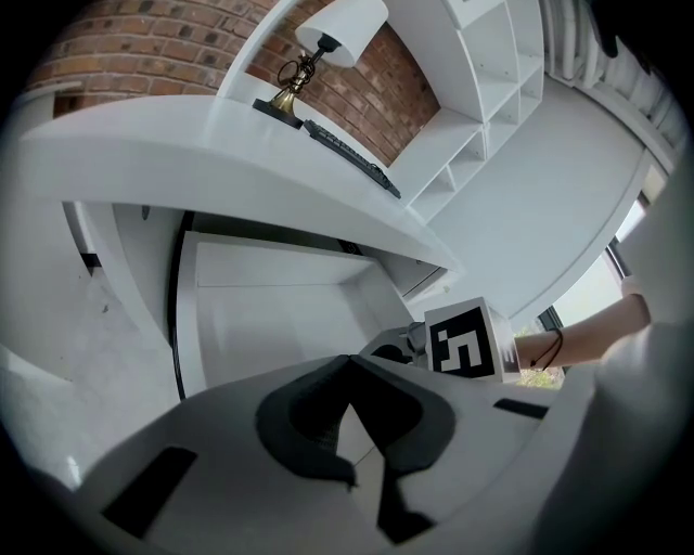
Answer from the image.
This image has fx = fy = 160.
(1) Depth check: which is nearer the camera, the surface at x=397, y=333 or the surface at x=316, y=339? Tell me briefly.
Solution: That's the surface at x=397, y=333.
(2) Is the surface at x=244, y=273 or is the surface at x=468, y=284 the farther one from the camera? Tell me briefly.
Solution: My answer is the surface at x=468, y=284.
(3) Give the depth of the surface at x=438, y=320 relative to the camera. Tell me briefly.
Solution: 0.139 meters, roughly.
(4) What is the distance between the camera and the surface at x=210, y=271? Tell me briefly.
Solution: Roughly 0.162 meters.
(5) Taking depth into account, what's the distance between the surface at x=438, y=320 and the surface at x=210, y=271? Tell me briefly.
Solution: They're about 0.251 meters apart.
